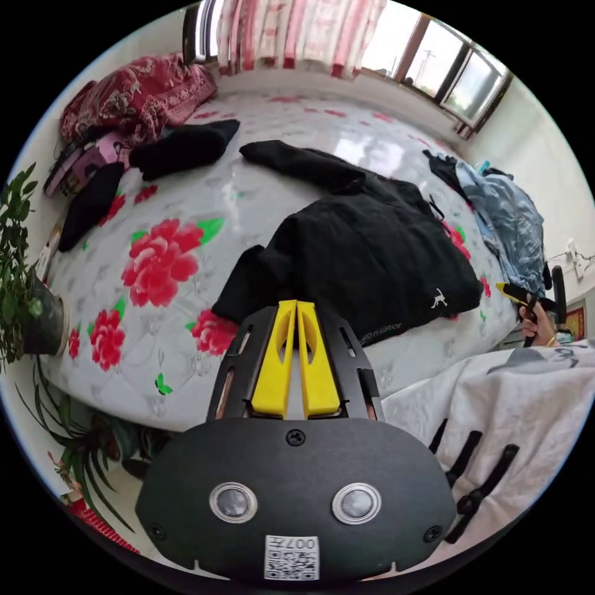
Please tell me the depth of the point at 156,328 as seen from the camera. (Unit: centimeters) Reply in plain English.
Measured from the camera, the point at 156,328 is 22.2 cm away.
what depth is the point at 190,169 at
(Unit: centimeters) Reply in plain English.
In this image, the depth of the point at 190,169 is roughly 33.4 cm.
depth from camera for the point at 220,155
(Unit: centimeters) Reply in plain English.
The estimated depth of the point at 220,155 from the camera is 32.8 cm.
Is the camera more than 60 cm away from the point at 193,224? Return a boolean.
false
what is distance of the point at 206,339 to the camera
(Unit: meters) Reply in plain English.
The estimated depth of the point at 206,339 from the camera is 0.228 m.
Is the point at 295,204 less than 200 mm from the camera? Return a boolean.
false
